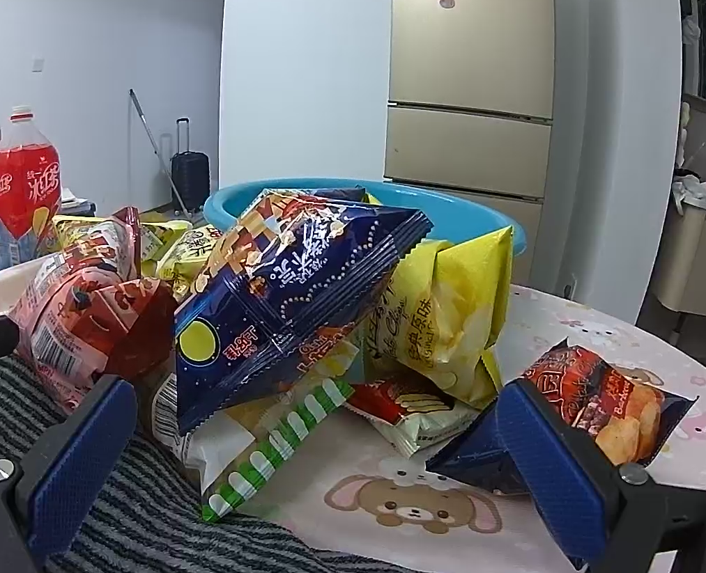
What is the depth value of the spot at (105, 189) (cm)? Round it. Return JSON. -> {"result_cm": 272}
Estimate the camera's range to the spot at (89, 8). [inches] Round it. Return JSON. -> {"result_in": 80}
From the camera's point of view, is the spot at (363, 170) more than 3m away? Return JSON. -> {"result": false}
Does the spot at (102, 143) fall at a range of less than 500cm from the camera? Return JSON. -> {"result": true}
